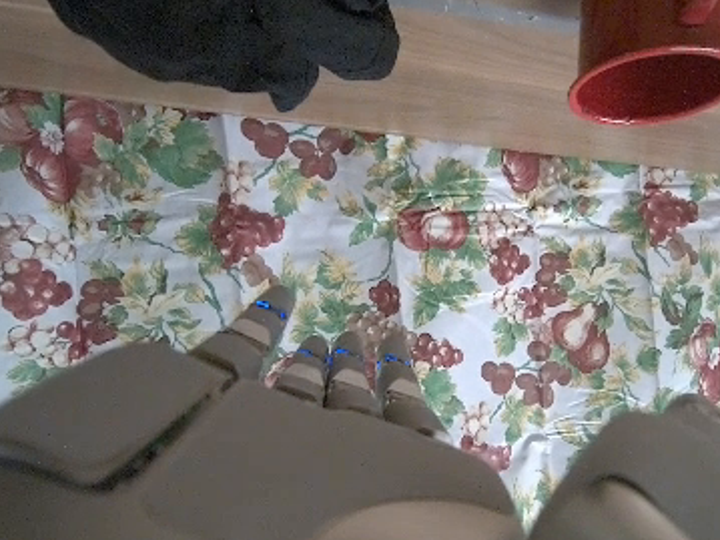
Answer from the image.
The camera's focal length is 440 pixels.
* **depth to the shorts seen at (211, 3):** 20.4cm
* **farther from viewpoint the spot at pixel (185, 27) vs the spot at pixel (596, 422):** the spot at pixel (596, 422)
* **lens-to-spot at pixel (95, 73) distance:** 51.2cm
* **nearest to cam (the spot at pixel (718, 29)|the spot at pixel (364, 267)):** the spot at pixel (718, 29)
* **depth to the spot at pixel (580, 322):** 58.1cm
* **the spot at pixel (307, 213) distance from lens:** 59.5cm
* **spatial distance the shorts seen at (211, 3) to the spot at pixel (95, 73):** 37.5cm
